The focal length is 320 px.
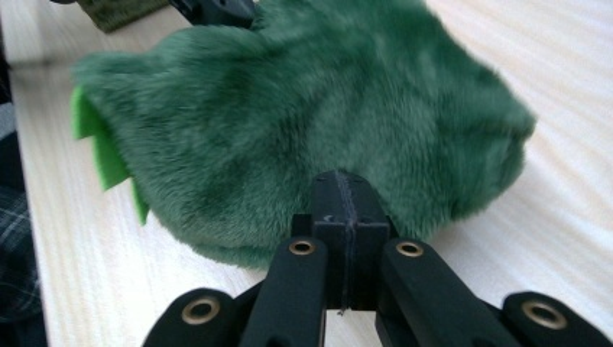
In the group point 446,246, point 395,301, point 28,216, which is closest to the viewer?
point 395,301

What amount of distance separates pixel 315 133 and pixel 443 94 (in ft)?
0.178

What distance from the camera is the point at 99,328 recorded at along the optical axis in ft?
0.486

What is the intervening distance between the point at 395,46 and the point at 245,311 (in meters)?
0.105

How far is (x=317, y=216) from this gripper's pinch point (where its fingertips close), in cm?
3.4

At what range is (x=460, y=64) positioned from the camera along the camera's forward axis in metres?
0.110

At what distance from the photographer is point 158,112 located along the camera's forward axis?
0.289 feet

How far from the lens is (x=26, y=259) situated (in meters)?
0.245

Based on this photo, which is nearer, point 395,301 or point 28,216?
point 395,301

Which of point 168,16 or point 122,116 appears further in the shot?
point 168,16

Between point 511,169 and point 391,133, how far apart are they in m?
0.040

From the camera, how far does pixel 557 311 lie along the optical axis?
5.4cm

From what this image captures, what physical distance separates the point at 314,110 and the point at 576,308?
0.129 meters

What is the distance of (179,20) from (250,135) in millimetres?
213

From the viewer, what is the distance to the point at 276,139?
0.099 m

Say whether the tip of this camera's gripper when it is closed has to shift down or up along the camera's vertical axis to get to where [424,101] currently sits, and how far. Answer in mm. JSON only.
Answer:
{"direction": "up", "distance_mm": 33}

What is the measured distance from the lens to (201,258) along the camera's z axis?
0.158 metres

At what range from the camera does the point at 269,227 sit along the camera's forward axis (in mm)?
98

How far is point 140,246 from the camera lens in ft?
0.547

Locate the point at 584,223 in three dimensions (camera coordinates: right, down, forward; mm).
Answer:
(123, 22, 138)

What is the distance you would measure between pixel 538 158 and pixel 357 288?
134mm

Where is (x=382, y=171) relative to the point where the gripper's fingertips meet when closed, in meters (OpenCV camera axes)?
(0.015, -0.007, -0.015)

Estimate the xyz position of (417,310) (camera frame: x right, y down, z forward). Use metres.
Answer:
(0.019, 0.024, 0.054)

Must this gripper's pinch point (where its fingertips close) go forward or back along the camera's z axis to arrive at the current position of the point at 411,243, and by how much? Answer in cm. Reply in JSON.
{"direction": "back", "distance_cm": 4.0}

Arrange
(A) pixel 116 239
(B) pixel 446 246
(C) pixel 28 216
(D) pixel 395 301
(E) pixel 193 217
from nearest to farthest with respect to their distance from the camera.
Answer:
(D) pixel 395 301
(E) pixel 193 217
(B) pixel 446 246
(A) pixel 116 239
(C) pixel 28 216

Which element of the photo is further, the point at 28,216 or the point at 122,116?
the point at 28,216

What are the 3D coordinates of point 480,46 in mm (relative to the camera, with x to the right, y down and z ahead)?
(111, -81, 199)
